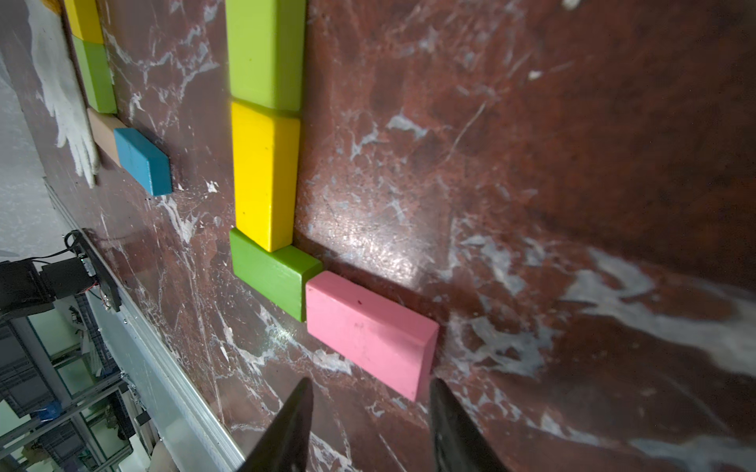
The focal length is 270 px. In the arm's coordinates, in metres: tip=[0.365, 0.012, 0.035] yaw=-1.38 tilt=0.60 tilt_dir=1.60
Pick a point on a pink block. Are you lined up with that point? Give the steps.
Pink block: at (370, 339)
Where the gripper would land if lowered vertically: (391, 361)
Offset right in the picture: about -0.010 m
Offset up in the picture: about 0.006 m
Picture right, in the arm's axes = (cos(yaw), sin(yaw)) = (cos(-1.38), sin(-1.38)) = (0.190, -0.982)
Picture up, in the arm's axes = (-sin(yaw), cos(yaw)) = (0.982, 0.190)
Move = offset right * picture right + offset up * picture up = -0.010 * (0.190, -0.982) + 0.006 * (0.982, 0.190) = (0.004, 0.011) m
New position = tip + move = (0.365, 0.012) + (0.004, 0.011) = (0.369, 0.023) m
Length of the move = sqrt(0.004^2 + 0.011^2) = 0.012 m
Lined up (within 0.02 m)? 0.012 < 0.02, so yes
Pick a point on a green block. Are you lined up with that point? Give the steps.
Green block: at (274, 274)
Where the gripper would land if lowered vertically: (391, 361)
Offset right in the picture: about -0.070 m
Offset up in the picture: about 0.016 m
Picture right, in the arm's axes = (cos(yaw), sin(yaw)) = (cos(-1.38), sin(-1.38)) = (0.190, -0.982)
Picture up, in the arm's axes = (-sin(yaw), cos(yaw)) = (0.982, 0.190)
Move = offset right * picture right + offset up * picture up = -0.070 * (0.190, -0.982) + 0.016 * (0.982, 0.190) = (0.002, 0.072) m
New position = tip + move = (0.365, 0.012) + (0.002, 0.072) = (0.367, 0.084) m
Length of the move = sqrt(0.002^2 + 0.072^2) = 0.072 m
Lined up (within 0.02 m)? 0.072 >= 0.02, so no
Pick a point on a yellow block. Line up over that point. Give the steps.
Yellow block: at (264, 176)
Where the gripper would land if lowered vertically: (391, 361)
Offset right in the picture: about -0.067 m
Offset up in the picture: about 0.063 m
Picture right, in the arm's axes = (cos(yaw), sin(yaw)) = (cos(-1.38), sin(-1.38)) = (0.190, -0.982)
Picture up, in the arm's axes = (-sin(yaw), cos(yaw)) = (0.982, 0.190)
Move = offset right * picture right + offset up * picture up = -0.067 * (0.190, -0.982) + 0.063 * (0.982, 0.190) = (0.049, 0.078) m
New position = tip + move = (0.365, 0.012) + (0.049, 0.078) = (0.414, 0.090) m
Length of the move = sqrt(0.049^2 + 0.078^2) = 0.092 m
Lined up to begin with (within 0.02 m)? 0.092 >= 0.02, so no
